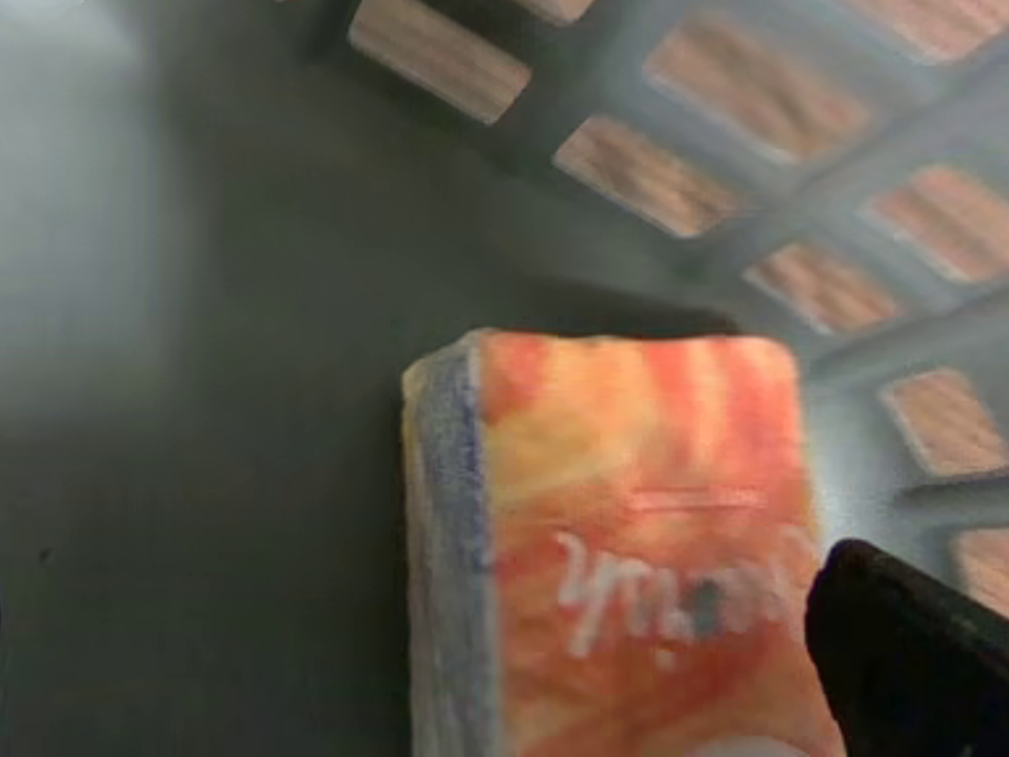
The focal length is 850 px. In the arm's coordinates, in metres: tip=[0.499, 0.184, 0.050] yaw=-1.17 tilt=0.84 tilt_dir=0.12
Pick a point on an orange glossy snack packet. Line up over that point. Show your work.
Orange glossy snack packet: pixel (614, 556)
Spot straight below the gripper: (336, 588)
Gap right in the picture ≈ 0.027 m
Gap up in the picture ≈ 0.004 m
Picture right, in the arm's axes = (cos(yaw), sin(yaw)) = (cos(-1.17), sin(-1.17)) = (0.390, -0.921)
Picture up, in the arm's axes = (-sin(yaw), cos(yaw)) = (0.921, 0.390)
Move = gap right × picture right + gap up × picture up = 0.027 × (0.390, -0.921) + 0.004 × (0.921, 0.390) = (0.014, -0.023) m
Target = tip + move = (0.499, 0.184) + (0.014, -0.023) = (0.513, 0.161) m
Distance to move = √(0.014² + (-0.023)²) = 0.027 m
Lined up before moving (within 0.02 m)? 0.027 ≥ 0.02, so no
